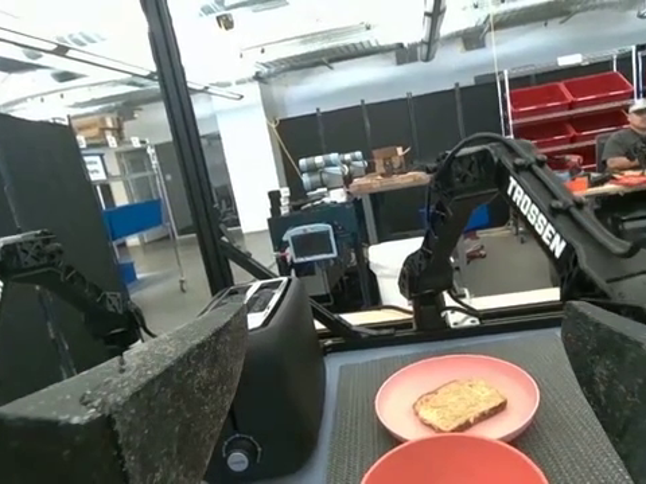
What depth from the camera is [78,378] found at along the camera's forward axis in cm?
6.9

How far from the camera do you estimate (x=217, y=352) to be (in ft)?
0.298

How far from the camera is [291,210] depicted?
9.470ft

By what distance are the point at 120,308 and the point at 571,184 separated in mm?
2688

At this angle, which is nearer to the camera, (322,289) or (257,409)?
(257,409)

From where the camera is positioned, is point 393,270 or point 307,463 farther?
point 393,270

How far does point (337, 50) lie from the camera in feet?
15.218

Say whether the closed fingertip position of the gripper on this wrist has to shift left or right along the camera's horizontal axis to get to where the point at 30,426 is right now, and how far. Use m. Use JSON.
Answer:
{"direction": "left", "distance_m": 0.053}

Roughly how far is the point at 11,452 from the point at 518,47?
16.612ft

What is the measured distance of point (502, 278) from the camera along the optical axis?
302.7 centimetres

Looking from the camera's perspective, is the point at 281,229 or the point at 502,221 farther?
the point at 502,221

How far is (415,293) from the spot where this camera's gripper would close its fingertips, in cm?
62.7

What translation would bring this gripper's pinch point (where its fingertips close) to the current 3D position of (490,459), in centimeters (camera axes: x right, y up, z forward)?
(12.6, -17.1, 25.7)

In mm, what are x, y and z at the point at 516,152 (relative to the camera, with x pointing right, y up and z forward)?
(189, 87, 407)

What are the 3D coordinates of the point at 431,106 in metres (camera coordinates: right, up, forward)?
(1.031, 1.280, 4.024)

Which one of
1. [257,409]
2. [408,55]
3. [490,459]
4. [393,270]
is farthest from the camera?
[408,55]

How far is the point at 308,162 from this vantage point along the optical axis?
278.7 centimetres

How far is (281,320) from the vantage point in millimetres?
492

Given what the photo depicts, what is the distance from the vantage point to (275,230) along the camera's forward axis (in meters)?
2.830

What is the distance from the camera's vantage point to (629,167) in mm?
2734

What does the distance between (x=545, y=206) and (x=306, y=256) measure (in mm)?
2426

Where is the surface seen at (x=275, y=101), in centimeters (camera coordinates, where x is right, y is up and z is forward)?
(-52.6, 159.0, 496.8)

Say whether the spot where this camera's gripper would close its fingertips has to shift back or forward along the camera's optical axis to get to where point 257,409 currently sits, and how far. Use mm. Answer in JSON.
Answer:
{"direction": "forward", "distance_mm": 346}

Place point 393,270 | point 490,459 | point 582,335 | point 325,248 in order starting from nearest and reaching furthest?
point 582,335
point 490,459
point 393,270
point 325,248

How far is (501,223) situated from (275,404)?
3.682 m

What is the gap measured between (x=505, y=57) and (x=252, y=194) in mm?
3135

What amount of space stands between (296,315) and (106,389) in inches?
19.44
